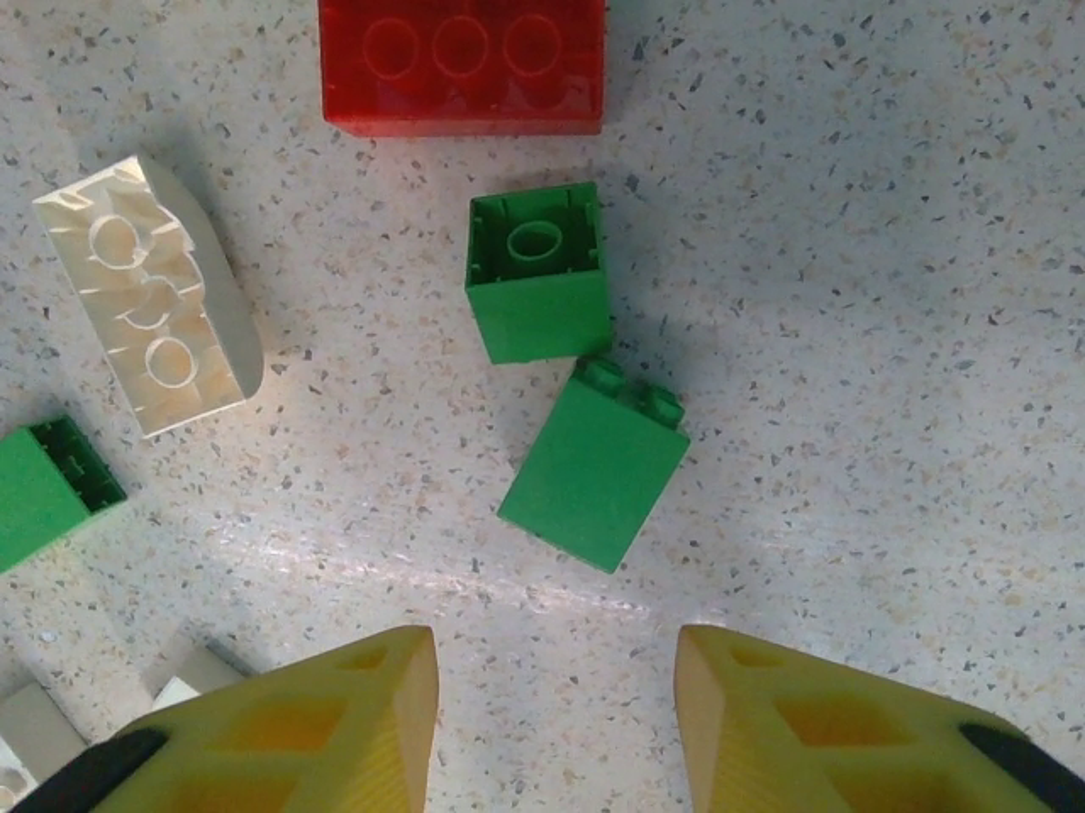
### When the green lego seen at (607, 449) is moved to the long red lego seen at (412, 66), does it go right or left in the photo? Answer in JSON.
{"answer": "left"}

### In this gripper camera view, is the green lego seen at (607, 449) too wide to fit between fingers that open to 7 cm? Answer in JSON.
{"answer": false}

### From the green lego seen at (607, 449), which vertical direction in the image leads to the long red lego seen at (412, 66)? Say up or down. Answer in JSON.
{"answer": "up"}

